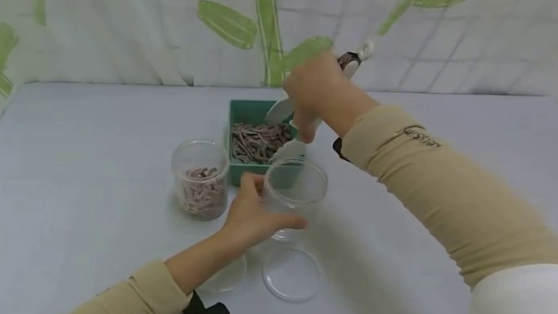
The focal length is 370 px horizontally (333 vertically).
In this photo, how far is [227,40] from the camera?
60.7 cm

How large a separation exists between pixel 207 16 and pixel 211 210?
0.33 metres

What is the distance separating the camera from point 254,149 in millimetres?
594

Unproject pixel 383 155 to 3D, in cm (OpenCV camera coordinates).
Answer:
(8.6, -0.3, 34.6)

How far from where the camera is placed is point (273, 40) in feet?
2.09

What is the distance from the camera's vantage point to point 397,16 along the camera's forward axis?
60.8 centimetres

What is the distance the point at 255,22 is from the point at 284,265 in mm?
404

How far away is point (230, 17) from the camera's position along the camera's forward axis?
22.47 inches

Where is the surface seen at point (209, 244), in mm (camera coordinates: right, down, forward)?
(-71, 100, 386)

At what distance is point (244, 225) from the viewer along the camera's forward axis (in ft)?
1.33

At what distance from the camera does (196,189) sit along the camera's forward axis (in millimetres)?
519

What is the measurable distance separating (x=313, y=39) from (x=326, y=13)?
0.162 ft

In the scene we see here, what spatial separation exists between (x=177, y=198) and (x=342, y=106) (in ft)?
0.89

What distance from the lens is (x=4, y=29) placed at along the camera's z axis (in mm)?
538

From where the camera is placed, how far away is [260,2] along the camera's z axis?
22.72 inches

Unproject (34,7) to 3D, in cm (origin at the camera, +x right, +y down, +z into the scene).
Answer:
(-38.3, -26.4, 51.1)
